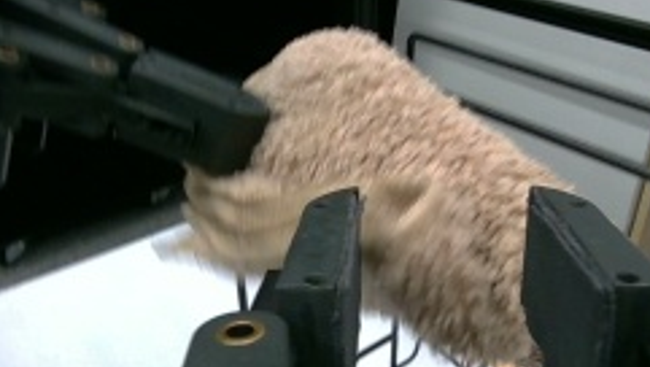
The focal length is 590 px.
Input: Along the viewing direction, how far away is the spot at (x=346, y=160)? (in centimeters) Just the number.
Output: 16.8
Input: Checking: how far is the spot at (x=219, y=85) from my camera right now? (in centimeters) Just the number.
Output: 18.2
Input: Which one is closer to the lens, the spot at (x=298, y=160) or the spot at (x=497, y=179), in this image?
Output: spot at (x=497, y=179)
